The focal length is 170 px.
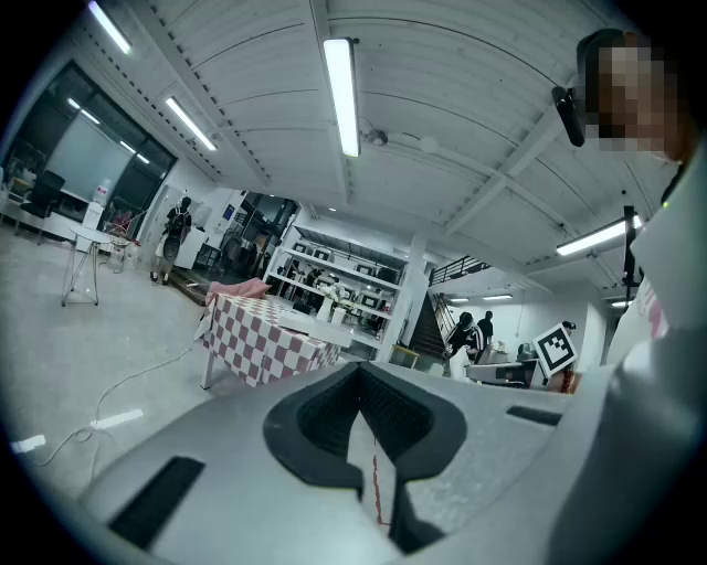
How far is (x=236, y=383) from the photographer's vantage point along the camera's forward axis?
46.50 inches

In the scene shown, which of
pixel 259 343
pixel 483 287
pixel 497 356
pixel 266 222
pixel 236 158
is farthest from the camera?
pixel 266 222

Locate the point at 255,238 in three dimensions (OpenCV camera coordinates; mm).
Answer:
(-4150, -1770, 6311)

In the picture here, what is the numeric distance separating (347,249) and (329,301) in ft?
5.677

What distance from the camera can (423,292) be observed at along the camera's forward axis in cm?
464.6

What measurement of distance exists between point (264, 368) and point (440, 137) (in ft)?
8.381

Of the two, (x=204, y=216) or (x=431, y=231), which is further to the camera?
(x=204, y=216)

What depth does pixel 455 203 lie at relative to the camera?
2210 millimetres

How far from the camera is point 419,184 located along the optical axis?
2186mm

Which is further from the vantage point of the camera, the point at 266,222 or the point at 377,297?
the point at 266,222

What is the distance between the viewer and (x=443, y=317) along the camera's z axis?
596.1 centimetres

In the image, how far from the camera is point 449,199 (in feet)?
7.200

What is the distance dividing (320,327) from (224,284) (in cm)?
492.4

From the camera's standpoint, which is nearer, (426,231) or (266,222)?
(426,231)

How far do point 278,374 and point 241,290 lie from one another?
195.0cm

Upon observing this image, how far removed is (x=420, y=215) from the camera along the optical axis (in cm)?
290.3

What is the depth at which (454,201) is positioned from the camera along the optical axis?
2187mm

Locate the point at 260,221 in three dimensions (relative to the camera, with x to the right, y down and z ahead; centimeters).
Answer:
(-390.5, -247.6, 616.0)

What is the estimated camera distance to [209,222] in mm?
3824

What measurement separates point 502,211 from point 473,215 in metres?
0.462

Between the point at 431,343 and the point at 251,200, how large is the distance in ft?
27.459

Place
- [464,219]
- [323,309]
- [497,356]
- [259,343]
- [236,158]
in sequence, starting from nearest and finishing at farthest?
1. [259,343]
2. [323,309]
3. [464,219]
4. [236,158]
5. [497,356]

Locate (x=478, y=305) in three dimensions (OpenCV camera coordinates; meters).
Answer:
(4.566, 0.894, 5.284)
